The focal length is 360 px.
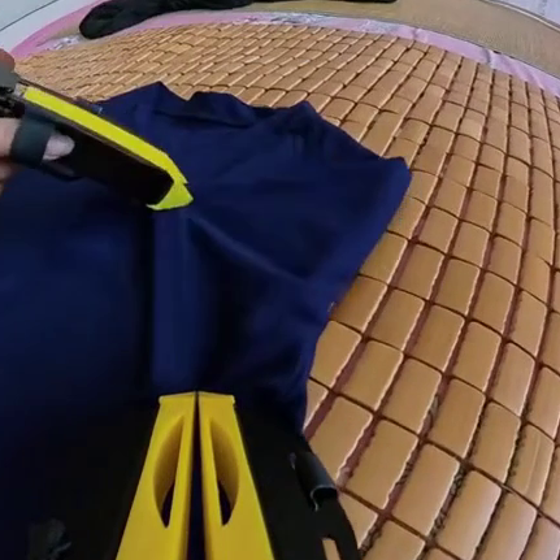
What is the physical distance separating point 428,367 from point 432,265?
8.5 cm

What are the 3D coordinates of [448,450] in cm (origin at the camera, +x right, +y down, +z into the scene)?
(10.5, 9.1, 19.3)

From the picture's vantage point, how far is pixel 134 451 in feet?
0.26

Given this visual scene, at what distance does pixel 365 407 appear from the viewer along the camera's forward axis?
0.21 meters

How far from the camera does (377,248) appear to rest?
285 mm

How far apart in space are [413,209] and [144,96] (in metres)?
0.33

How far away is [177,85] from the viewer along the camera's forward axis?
1.639 feet

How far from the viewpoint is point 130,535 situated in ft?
0.18

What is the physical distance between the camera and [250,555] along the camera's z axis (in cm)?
5.7

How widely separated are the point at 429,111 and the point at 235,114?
217 millimetres

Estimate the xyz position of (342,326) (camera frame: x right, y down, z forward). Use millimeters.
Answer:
(42, 29, 245)

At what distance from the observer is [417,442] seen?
0.20 metres

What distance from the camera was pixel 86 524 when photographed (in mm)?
55

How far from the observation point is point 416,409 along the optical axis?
20.9 cm

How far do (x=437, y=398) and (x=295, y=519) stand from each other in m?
0.17

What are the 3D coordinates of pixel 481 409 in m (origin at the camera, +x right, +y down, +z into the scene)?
(0.131, 0.071, 0.209)

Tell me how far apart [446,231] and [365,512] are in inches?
8.83
